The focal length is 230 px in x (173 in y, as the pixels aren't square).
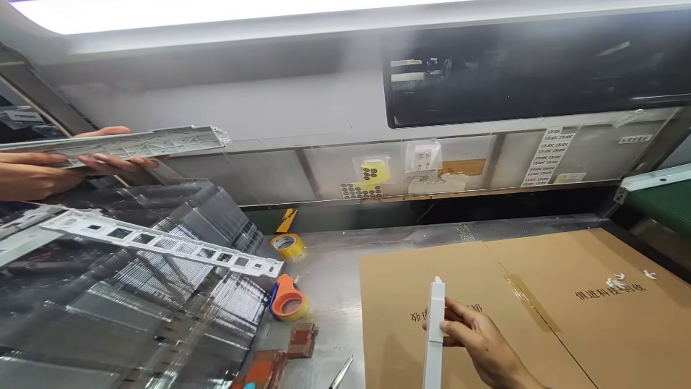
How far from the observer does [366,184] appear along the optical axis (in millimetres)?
747

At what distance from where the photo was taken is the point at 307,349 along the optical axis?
21.28 inches

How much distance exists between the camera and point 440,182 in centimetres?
71.8

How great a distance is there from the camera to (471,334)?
21.9 centimetres

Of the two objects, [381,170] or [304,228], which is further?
[304,228]

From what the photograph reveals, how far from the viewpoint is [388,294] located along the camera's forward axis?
0.640m

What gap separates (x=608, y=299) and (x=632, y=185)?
454 mm

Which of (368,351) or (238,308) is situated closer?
(368,351)

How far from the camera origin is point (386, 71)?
0.541 m

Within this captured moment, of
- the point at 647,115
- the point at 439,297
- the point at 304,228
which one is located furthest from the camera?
the point at 304,228

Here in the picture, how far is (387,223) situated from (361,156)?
1.019m

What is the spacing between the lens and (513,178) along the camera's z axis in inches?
27.66

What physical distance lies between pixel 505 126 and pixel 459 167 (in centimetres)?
18.9

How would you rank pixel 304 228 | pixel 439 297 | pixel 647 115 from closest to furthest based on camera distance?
1. pixel 439 297
2. pixel 647 115
3. pixel 304 228

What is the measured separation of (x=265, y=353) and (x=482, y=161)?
87.6cm

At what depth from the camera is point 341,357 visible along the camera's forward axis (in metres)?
0.527

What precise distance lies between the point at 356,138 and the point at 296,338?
0.686m

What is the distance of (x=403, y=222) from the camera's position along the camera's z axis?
149.5cm

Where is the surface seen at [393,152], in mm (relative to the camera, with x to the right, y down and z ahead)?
(140, -158, 651)

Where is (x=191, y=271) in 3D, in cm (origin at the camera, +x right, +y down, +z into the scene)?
(-29.9, 20.4, 50.4)

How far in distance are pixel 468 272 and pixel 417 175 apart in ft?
1.422

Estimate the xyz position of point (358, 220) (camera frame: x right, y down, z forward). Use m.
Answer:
(0.114, 0.270, 1.825)
